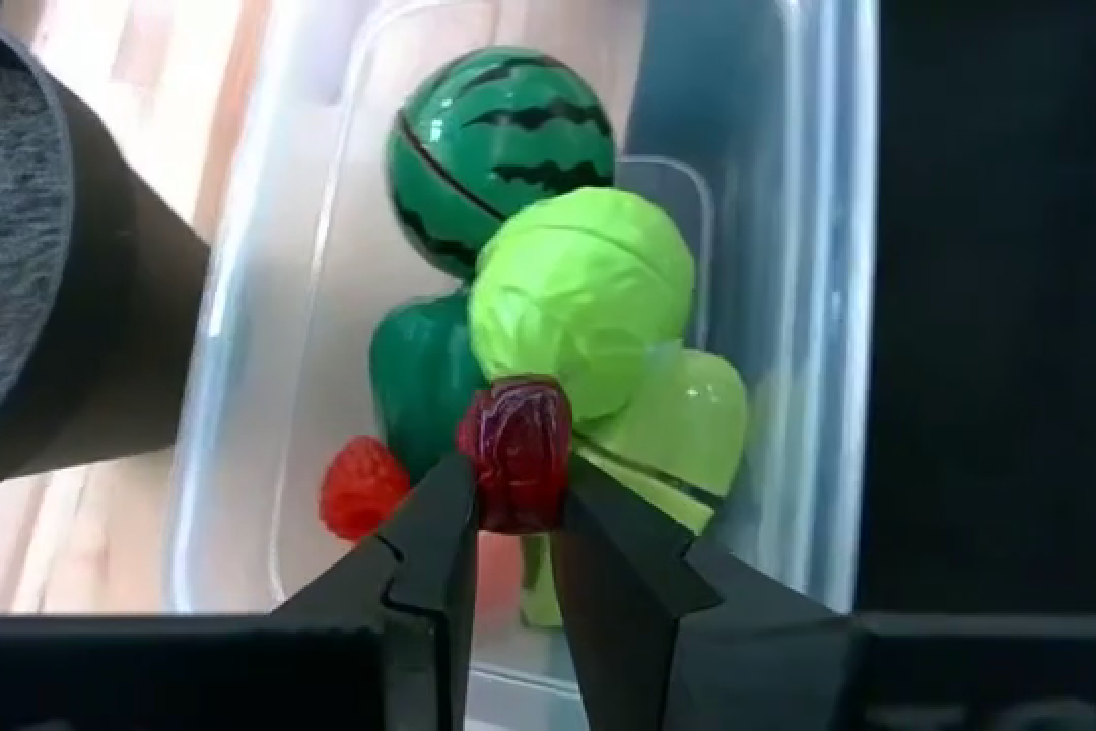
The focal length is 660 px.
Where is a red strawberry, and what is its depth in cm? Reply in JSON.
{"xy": [358, 488], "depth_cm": 15.8}
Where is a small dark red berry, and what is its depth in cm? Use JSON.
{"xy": [516, 447], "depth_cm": 9.6}
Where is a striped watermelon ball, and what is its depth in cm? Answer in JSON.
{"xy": [500, 133], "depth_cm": 15.4}
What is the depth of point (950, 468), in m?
0.164
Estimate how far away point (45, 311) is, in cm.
13.2
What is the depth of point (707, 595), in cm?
6.1
